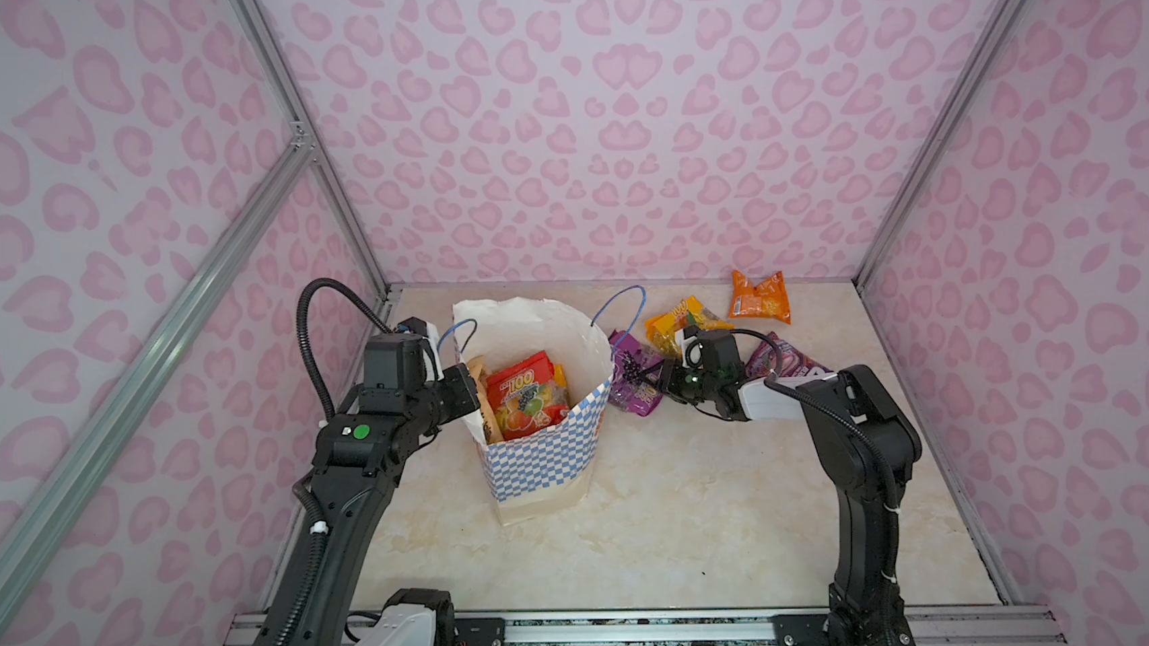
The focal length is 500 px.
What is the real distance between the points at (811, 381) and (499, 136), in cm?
72.5
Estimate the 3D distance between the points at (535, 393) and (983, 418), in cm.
80.8
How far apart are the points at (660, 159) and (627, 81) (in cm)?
17.1
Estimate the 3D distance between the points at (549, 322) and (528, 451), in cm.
24.2
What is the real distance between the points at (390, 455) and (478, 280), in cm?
79.6
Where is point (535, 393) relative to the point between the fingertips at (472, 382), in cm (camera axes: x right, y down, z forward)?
8.5, 3.0, 9.3
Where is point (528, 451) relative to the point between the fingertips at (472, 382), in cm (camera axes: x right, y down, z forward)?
9.0, 9.4, -4.0
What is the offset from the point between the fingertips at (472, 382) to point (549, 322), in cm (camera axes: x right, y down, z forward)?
10.7, -9.2, 11.5
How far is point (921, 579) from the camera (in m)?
0.816
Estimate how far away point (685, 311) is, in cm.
108.7
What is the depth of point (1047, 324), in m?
0.786
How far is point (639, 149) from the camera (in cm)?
100.1
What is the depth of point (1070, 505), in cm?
74.9
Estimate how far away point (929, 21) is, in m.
0.835
